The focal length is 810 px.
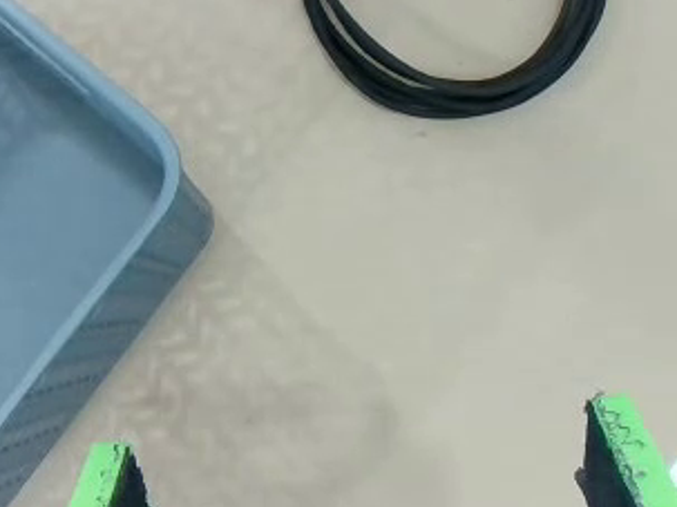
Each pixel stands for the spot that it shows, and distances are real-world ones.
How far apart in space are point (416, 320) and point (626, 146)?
0.142m

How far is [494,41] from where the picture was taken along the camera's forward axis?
0.406 m

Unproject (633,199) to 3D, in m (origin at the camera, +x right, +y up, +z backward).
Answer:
(0.152, 0.026, -0.399)

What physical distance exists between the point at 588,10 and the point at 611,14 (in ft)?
0.066

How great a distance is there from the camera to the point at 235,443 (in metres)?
0.397

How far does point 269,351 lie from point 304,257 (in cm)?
5.0

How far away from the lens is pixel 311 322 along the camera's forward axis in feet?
1.311

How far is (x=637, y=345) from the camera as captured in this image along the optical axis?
1.294 feet

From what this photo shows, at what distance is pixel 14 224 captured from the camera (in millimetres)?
406

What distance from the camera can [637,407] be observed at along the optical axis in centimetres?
39.2

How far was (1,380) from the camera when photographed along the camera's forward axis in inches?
15.78

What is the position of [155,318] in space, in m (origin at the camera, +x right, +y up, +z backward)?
(-0.092, -0.033, -0.401)

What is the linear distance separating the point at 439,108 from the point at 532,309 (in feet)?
0.365

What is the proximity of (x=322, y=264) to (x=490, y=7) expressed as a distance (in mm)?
161

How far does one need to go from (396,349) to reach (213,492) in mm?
118

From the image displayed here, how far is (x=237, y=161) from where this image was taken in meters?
0.406

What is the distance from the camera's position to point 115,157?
406 millimetres

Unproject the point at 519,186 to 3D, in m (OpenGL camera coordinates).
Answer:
(0.091, 0.033, -0.401)
